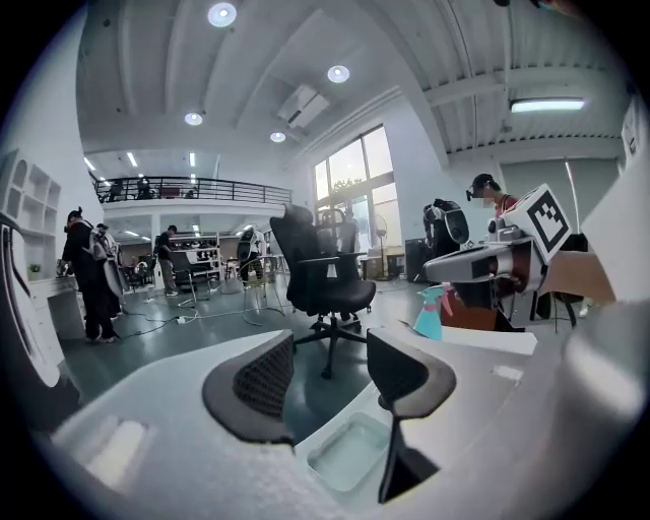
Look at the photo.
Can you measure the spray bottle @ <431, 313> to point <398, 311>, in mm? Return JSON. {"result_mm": 1601}
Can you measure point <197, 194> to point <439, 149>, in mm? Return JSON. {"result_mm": 6491}
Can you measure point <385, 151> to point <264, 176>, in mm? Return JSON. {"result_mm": 4553}
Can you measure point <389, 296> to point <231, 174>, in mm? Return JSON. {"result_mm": 6255}
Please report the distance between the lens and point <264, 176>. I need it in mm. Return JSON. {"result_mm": 5529}
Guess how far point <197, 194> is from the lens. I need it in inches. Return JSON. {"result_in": 153.4}
